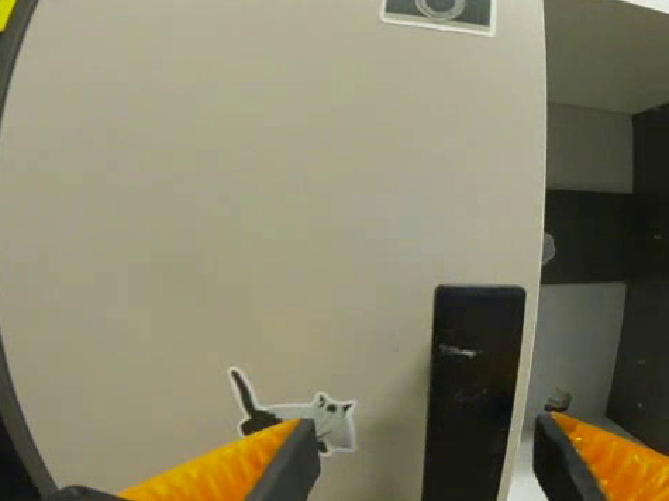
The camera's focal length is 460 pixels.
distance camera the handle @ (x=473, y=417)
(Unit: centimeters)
13.9cm
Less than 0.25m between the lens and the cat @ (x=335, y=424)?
Yes
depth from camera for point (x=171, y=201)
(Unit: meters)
0.170m
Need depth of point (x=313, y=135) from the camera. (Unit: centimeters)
16.5cm
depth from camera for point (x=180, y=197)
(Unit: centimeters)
17.0cm
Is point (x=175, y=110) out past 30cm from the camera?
No
